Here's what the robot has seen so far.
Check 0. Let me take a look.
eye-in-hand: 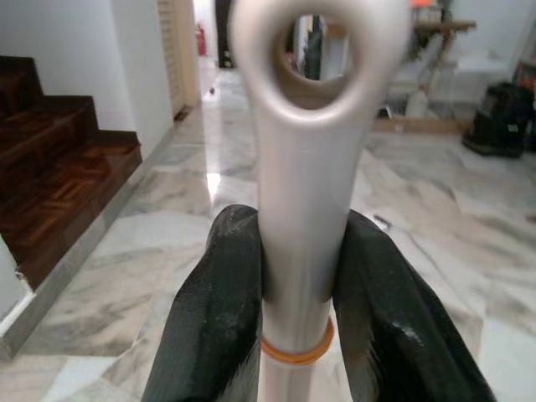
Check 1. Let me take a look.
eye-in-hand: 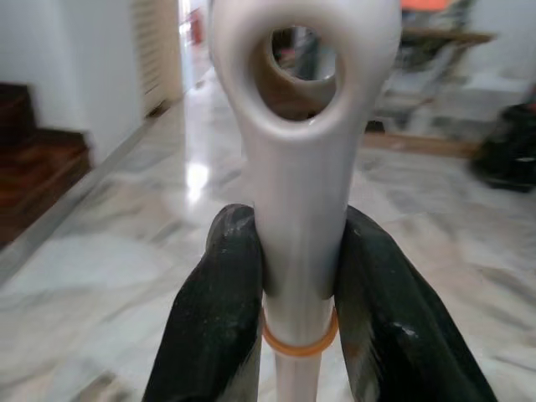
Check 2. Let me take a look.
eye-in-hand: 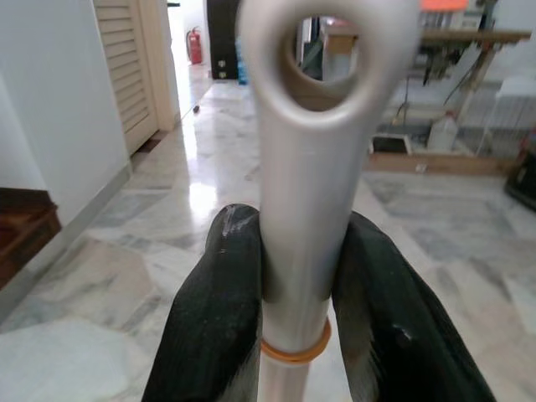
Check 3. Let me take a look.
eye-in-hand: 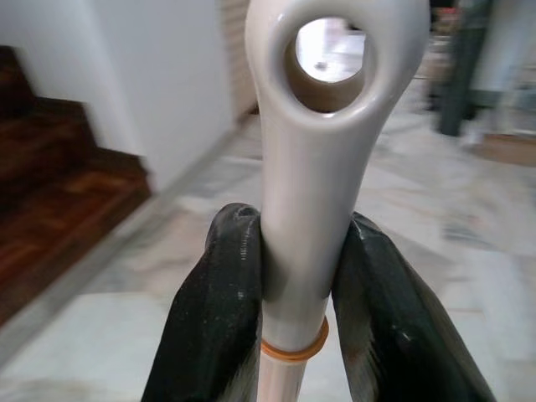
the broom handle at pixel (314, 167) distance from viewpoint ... 63 mm
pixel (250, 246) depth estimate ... 73 mm
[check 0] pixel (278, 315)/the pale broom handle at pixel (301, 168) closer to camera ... The pale broom handle at pixel (301, 168)
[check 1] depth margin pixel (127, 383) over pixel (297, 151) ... 736 mm
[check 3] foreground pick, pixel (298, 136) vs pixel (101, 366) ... Pixel (298, 136)
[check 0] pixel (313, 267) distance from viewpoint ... 78 mm
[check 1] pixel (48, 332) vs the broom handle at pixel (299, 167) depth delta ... 802 mm
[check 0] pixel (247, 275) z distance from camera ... 66 mm
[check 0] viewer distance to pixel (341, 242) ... 80 mm
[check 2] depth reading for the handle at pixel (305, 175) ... 64 mm
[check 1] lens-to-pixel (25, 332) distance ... 862 mm
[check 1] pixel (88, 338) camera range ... 862 mm
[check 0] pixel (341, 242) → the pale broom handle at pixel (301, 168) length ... 26 mm
